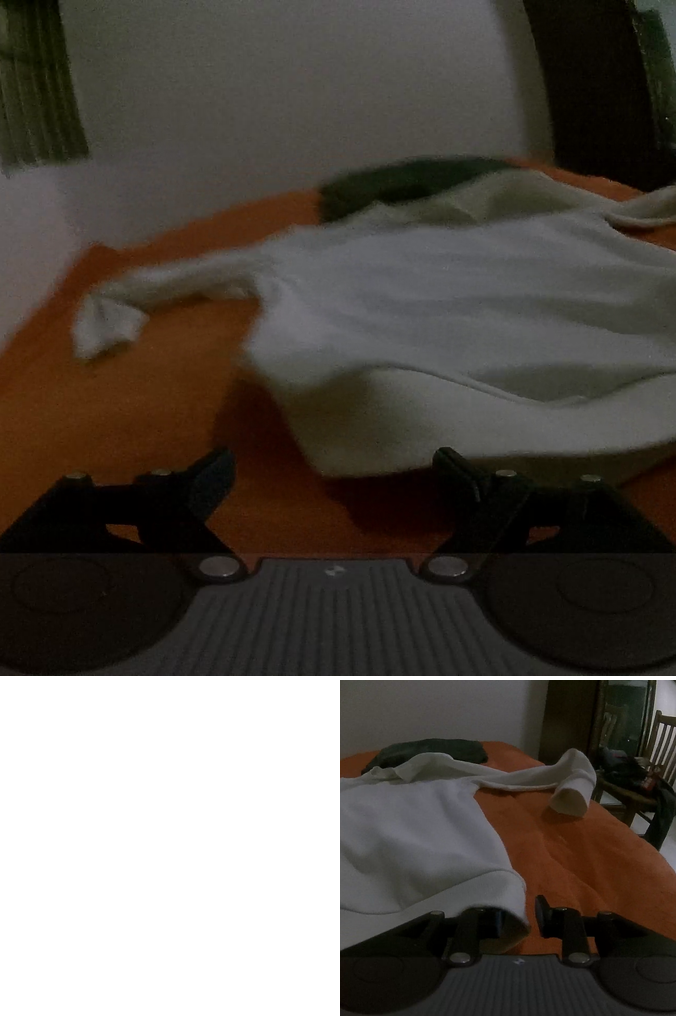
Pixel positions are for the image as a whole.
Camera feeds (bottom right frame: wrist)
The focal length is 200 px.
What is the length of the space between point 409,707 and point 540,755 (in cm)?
105.6

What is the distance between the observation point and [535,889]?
249mm

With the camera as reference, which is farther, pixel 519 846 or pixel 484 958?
pixel 519 846

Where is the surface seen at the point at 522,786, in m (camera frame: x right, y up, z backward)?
(0.034, 0.149, -0.477)

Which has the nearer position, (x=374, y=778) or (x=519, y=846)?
(x=519, y=846)

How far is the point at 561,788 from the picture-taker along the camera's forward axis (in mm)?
373

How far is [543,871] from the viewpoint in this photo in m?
0.28

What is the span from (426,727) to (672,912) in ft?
4.72

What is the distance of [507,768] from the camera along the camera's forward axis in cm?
61.5

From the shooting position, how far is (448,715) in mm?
1066

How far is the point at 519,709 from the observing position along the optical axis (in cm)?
120.8

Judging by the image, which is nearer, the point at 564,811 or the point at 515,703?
the point at 564,811

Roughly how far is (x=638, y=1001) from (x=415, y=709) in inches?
56.89

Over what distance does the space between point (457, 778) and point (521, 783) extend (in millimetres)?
164

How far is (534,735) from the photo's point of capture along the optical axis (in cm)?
137.2

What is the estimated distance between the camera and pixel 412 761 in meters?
0.45

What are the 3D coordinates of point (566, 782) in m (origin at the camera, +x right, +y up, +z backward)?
(0.118, 0.135, -0.384)
